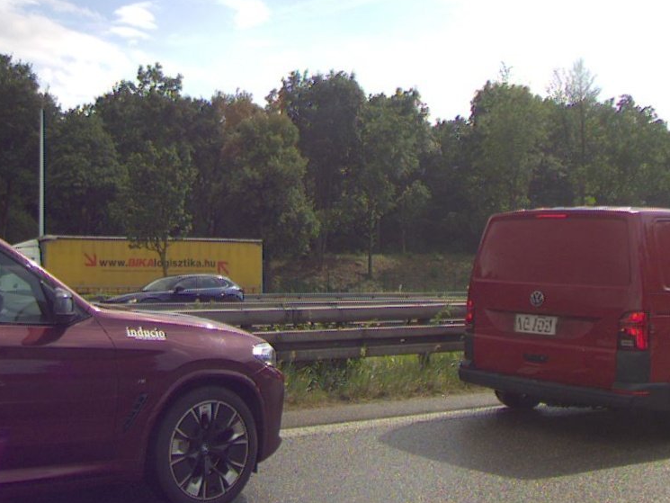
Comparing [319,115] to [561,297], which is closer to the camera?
[561,297]

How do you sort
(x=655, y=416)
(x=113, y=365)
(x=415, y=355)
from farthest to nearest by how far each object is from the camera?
(x=415, y=355)
(x=655, y=416)
(x=113, y=365)

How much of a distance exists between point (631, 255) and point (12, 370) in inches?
212

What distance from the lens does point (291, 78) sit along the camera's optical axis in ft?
252

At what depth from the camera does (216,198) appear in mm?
63314

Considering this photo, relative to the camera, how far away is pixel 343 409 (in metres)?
9.40

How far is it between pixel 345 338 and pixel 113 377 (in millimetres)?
5446

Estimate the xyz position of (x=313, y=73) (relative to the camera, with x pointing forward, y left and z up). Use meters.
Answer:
(72.76, 1.88, 13.85)

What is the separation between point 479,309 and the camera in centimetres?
872

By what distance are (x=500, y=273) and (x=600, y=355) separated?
1.17m

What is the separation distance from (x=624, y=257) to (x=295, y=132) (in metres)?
66.0

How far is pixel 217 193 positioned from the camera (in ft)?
207

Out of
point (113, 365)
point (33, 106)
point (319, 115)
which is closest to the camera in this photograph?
point (113, 365)

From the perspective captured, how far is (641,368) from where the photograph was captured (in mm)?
7794

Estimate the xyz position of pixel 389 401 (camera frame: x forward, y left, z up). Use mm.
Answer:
(9401, -527, -1477)

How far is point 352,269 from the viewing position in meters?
75.4

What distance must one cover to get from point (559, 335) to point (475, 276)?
102 centimetres

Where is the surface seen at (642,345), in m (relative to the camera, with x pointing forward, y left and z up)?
(7.84, -2.41, -0.73)

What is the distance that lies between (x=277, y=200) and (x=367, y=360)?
52.0 metres

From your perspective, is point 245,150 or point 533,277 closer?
point 533,277

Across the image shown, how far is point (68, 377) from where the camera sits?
4382 mm

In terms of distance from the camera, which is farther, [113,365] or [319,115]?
[319,115]

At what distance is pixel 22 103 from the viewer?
197ft
